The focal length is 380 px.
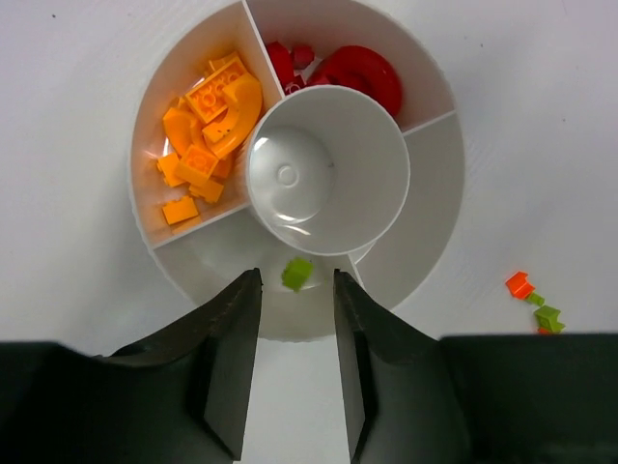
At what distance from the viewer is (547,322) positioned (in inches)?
12.17

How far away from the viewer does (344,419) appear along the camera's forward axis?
0.939ft

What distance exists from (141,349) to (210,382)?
16 millimetres

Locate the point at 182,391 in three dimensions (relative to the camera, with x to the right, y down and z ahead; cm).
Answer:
(-2.2, 2.7, 6.4)

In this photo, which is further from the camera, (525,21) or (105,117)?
(525,21)

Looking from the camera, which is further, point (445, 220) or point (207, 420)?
point (445, 220)

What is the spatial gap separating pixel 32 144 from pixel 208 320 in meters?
0.19

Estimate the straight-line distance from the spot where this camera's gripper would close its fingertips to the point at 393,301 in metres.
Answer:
0.06

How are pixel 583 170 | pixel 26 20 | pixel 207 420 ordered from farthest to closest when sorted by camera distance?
pixel 583 170
pixel 26 20
pixel 207 420

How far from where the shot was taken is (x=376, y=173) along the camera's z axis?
0.525 ft

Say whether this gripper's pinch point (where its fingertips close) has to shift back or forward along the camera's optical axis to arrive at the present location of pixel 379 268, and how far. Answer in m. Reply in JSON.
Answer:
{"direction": "forward", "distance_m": 0.064}

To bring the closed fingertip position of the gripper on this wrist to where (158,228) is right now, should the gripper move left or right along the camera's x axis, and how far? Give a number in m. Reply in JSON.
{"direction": "left", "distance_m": 0.061}

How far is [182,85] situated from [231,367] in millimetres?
137

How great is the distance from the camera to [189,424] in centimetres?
6.8

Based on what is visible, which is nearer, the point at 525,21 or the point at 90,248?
the point at 90,248

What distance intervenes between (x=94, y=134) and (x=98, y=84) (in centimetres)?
2.9

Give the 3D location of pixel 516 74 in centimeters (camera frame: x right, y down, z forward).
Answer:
(15.4, -11.9, 28.4)

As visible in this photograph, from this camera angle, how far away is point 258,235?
0.759 feet

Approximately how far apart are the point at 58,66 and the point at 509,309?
35.9 cm

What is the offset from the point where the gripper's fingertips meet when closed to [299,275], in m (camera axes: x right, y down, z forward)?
(-0.001, 0.008, 0.079)

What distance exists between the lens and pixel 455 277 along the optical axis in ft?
0.96

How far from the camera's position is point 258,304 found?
146mm

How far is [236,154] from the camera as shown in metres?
0.20

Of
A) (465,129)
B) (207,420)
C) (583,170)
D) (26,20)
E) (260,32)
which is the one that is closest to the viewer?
(207,420)

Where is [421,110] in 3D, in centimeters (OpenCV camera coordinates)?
(5.4, -6.0, 18.8)

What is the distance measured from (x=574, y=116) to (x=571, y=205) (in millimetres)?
72

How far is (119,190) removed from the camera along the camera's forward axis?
227 millimetres
